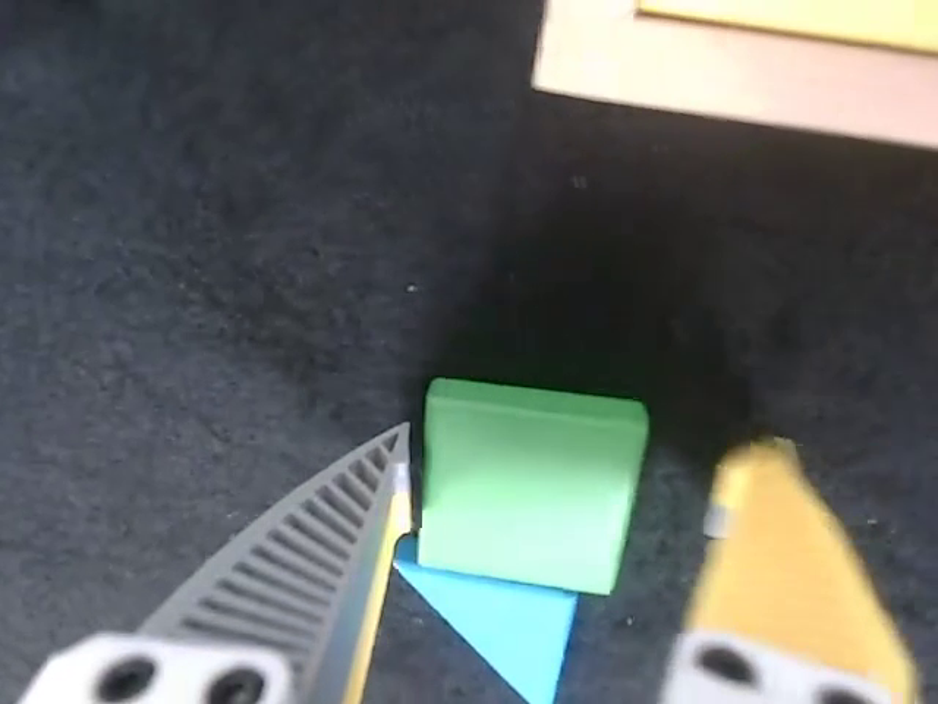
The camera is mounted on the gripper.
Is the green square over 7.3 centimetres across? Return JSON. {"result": false}
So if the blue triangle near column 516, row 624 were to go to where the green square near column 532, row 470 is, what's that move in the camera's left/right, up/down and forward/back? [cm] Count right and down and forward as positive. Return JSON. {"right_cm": 0.1, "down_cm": -2.9, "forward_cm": -1.3}
